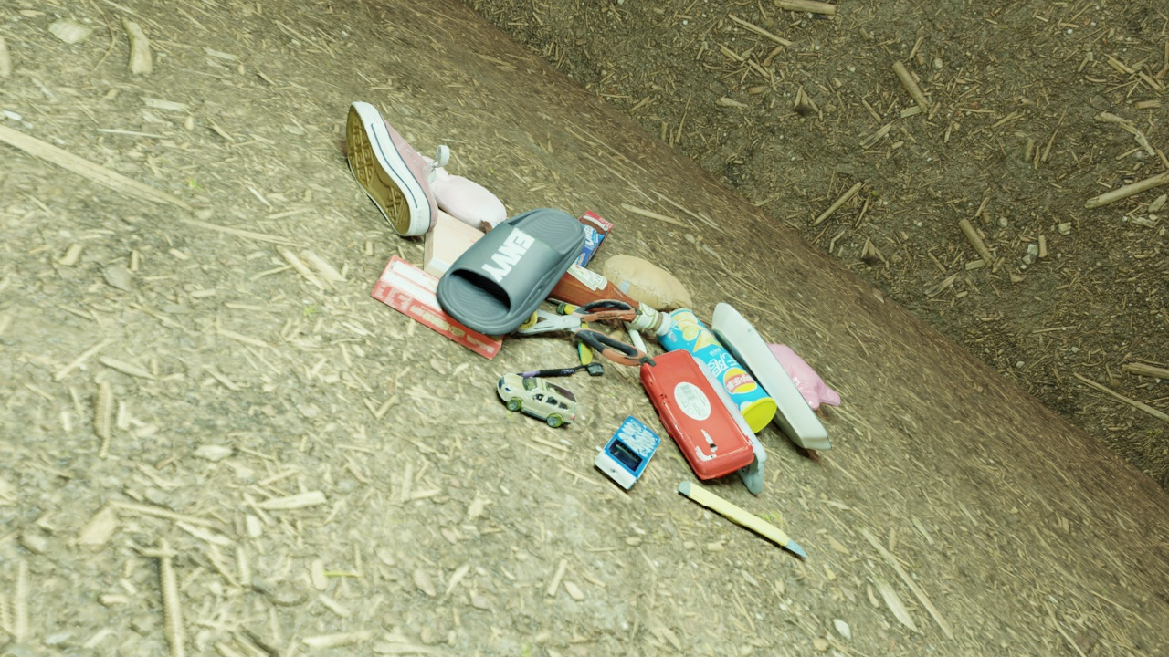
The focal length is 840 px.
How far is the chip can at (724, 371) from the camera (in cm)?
121.7
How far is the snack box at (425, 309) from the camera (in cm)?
95.1
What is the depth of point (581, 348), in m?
1.101
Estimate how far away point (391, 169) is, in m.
1.081
